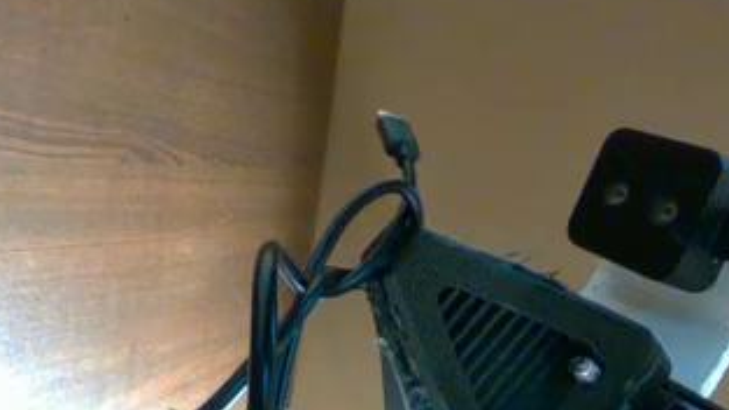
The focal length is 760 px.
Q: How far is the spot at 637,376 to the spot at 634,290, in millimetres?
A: 52 millimetres.
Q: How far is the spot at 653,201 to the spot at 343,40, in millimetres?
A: 858 millimetres.
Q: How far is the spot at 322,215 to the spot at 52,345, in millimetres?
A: 536 millimetres.
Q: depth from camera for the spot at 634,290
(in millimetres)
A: 253 millimetres.
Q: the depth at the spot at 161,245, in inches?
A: 28.0 inches.
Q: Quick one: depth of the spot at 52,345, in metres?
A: 0.582 metres.
